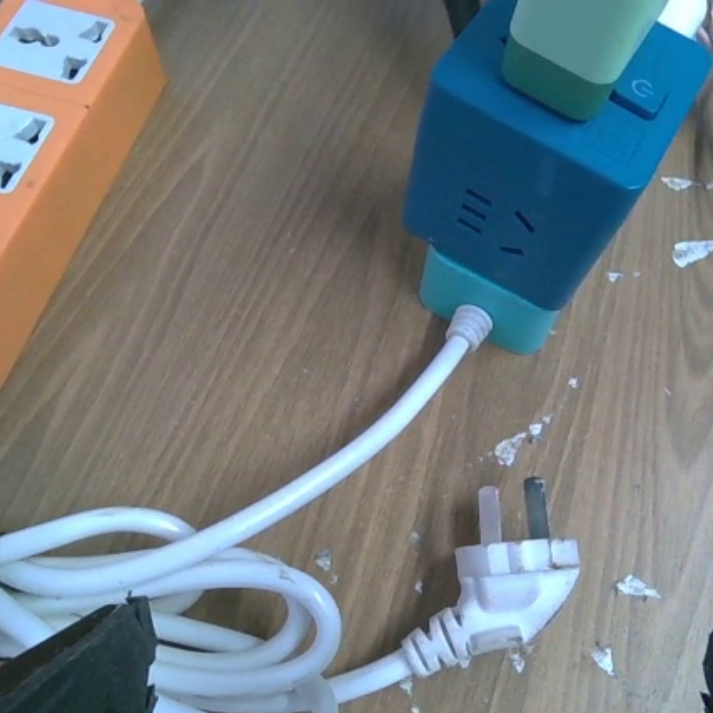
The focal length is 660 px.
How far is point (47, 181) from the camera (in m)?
0.207
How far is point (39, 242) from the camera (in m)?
0.210
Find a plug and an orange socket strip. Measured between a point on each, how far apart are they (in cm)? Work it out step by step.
Plug: at (516, 583), depth: about 17.4 cm
Orange socket strip: at (9, 162), depth: about 20.8 cm
Offset across the image: about 20.1 cm
Depth offset = 20.8 - 17.4 = 3.4 cm
Straight-line distance = sqrt(offset across the image^2 + depth offset^2) = sqrt(20.1^2 + 3.4^2) = 20.4 cm
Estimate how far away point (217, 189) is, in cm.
24.9
